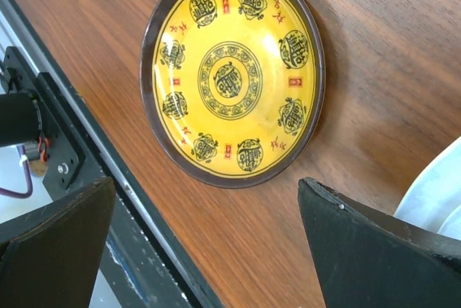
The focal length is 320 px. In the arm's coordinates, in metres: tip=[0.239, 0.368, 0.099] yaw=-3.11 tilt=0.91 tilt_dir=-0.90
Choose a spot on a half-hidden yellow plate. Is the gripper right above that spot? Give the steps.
Half-hidden yellow plate: at (232, 74)
Going straight down, the gripper lands at: (275, 155)
Offset right in the image ≈ -0.038 m
Offset up in the image ≈ 0.051 m
Image right, in the arm's axes = (cos(yaw), sin(yaw)) = (cos(-3.11), sin(-3.11)) = (-1.000, -0.032)
Image up, in the arm's axes = (-sin(yaw), cos(yaw)) = (0.032, -1.000)
Move = offset right * image right + offset up * image up = -0.038 * (-1.000, -0.032) + 0.051 * (0.032, -1.000) = (0.040, -0.050) m
New position = tip + move = (0.239, 0.368) + (0.040, -0.050) = (0.279, 0.318) m
Distance to move = sqrt(0.040^2 + (-0.050)^2) = 0.064 m
Lined up (within 0.02 m)? 0.064 >= 0.02, so no
